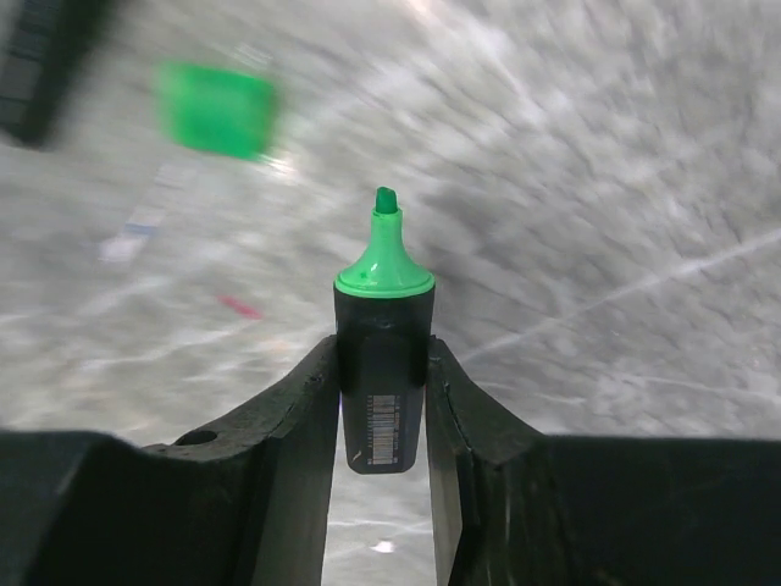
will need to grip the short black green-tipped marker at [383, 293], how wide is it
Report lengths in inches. 1.0 inches
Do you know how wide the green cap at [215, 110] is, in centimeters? 2.6 centimeters
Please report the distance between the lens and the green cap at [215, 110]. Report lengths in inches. 5.9 inches
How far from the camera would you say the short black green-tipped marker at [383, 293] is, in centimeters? 12.2 centimeters
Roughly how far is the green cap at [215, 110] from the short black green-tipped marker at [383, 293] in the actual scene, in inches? 3.3 inches
